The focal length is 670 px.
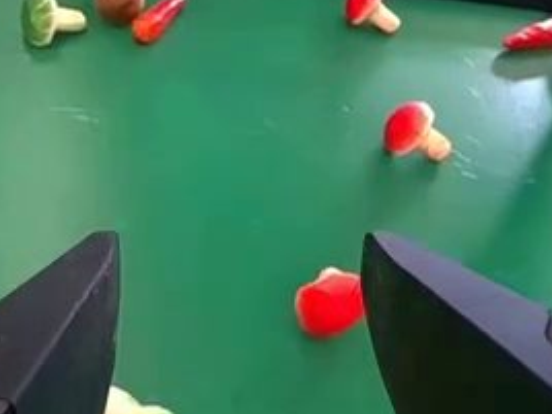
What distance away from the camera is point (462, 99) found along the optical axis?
0.405 m

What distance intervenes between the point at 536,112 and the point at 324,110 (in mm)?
133

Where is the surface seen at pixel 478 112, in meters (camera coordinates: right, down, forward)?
(0.116, -0.056, 0.401)

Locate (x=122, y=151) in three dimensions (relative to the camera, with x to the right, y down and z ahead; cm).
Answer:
(-7.5, -2.7, 31.9)

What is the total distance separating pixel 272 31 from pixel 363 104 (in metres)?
0.077

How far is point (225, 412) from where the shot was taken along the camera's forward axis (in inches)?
9.75

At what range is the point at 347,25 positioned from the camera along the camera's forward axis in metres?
0.433

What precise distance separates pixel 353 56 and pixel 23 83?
19.6 cm

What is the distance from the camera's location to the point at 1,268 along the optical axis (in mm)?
263

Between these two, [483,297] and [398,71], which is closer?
[483,297]

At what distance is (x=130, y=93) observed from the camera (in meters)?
0.347

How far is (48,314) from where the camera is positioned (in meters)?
0.074

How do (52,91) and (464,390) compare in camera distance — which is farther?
(52,91)

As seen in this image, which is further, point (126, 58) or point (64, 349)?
point (126, 58)

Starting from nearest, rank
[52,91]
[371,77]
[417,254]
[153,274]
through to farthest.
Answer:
[417,254], [153,274], [52,91], [371,77]

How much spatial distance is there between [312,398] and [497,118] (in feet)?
0.716

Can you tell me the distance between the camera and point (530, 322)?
79mm

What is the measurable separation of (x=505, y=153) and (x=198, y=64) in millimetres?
175

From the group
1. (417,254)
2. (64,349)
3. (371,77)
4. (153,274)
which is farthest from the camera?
(371,77)

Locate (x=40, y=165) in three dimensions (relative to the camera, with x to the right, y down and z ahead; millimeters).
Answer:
(-110, -19, 302)

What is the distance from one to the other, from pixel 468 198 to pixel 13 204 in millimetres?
221

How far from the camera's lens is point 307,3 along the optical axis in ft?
1.445

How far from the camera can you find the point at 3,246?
27.0 cm
